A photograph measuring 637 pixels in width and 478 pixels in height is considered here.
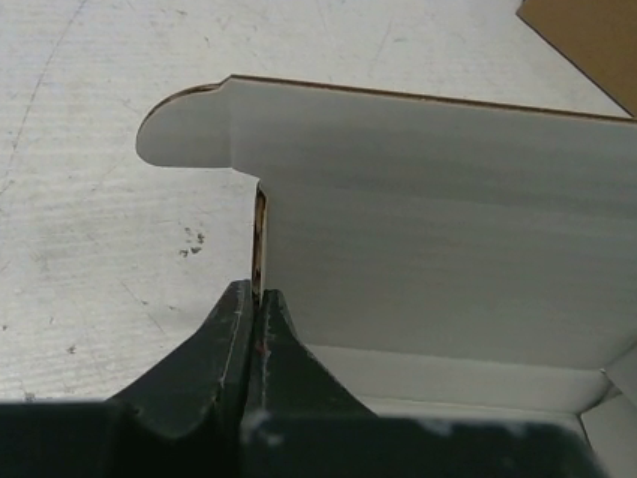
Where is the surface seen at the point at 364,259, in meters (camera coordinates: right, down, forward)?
(0.011, 0.005, 0.150)

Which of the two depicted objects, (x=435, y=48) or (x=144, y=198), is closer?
(x=144, y=198)

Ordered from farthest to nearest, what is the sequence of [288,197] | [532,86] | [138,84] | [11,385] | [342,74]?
[532,86], [342,74], [138,84], [11,385], [288,197]

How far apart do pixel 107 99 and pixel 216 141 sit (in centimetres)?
13.4

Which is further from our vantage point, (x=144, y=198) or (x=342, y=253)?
(x=144, y=198)

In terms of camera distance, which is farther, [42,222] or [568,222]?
[42,222]

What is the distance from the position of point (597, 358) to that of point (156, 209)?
15.9 cm

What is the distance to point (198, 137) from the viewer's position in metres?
0.114

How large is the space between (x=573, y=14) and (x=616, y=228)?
183 millimetres

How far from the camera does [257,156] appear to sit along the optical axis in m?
0.119

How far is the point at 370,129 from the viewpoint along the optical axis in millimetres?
114

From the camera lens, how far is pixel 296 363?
9.4 centimetres

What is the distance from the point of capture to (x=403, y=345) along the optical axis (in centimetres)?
18.9

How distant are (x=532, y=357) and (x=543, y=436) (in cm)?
17.2

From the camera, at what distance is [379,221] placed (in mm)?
137

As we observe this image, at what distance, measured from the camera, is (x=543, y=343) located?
0.608 ft

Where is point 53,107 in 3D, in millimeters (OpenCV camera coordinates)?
(-102, -51, 219)

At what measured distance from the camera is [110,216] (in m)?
0.210

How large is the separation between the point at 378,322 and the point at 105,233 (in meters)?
0.103

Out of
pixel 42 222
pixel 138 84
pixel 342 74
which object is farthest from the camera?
pixel 342 74

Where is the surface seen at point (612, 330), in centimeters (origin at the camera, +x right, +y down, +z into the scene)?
(8.5, 2.7, 17.7)

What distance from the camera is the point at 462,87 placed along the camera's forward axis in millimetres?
276

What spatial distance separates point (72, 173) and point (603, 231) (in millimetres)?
174
